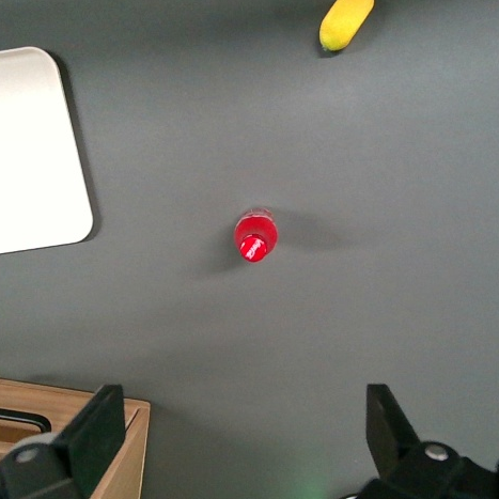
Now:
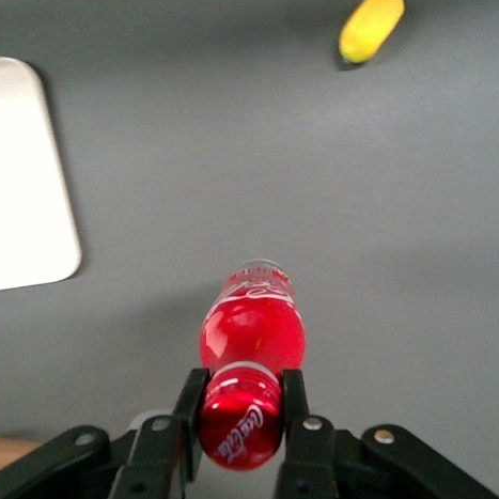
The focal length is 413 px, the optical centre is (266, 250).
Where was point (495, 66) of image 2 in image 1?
[458, 53]
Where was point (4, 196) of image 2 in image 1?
[29, 168]
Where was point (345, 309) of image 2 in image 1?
[326, 269]
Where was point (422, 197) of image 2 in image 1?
[394, 169]
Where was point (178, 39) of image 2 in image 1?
[179, 30]
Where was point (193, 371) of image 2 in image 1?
on the gripper
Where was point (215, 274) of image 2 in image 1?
[211, 237]
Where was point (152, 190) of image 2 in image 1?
[156, 163]
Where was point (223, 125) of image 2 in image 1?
[218, 106]
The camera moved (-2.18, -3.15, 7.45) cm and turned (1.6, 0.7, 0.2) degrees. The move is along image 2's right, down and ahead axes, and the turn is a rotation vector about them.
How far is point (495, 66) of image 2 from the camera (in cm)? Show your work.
In image 1: (458, 53)
Lens distortion: small
Corrected for the turn = (458, 53) rotated by (-1.6, -0.7, -0.2) degrees = (449, 67)
Disparity in x = 449 - 495 = -46 px
Pixels from centre = 449 - 266 = 183 px
Depth = (focal length · move right - pixels from centre · move ahead) / disparity = (413 · (-2.18) - 183 · 7.45) / (-46) = (-900.34 - 1363.35) / (-46) = -2263.69 / (-46) = 49.2 cm
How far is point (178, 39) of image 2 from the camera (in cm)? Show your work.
In image 1: (179, 30)
Lens distortion: small
Corrected for the turn = (179, 30) rotated by (-1.6, -0.7, -0.2) degrees = (174, 44)
Disparity in y = 44 - 39 = 5 px, too small to triangulate
Depth ≈ 47.0 cm
